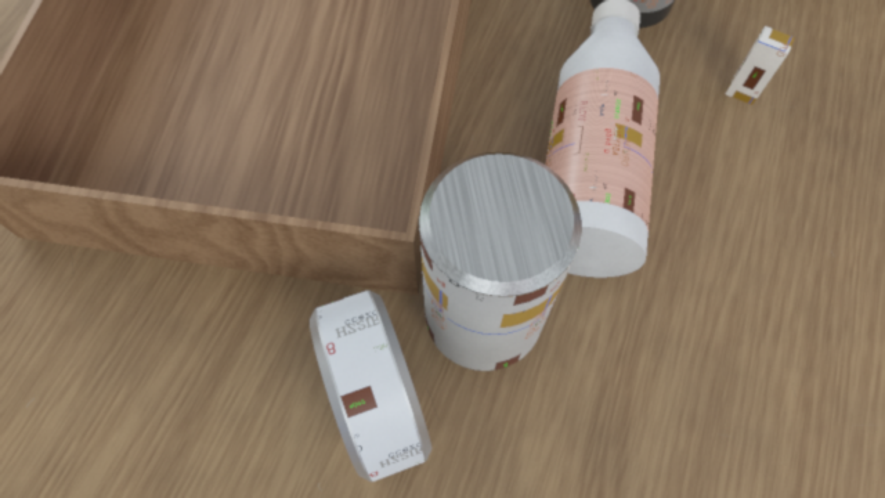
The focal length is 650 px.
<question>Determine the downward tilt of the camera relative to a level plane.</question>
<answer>65 degrees</answer>
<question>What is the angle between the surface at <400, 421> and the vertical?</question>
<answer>48 degrees</answer>
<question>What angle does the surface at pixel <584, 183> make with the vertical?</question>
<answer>69 degrees</answer>
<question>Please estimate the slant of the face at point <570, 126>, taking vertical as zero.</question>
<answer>44 degrees</answer>
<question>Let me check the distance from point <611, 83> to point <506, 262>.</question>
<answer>16.6 cm</answer>
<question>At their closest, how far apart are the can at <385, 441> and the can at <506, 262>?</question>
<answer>2.1 cm</answer>
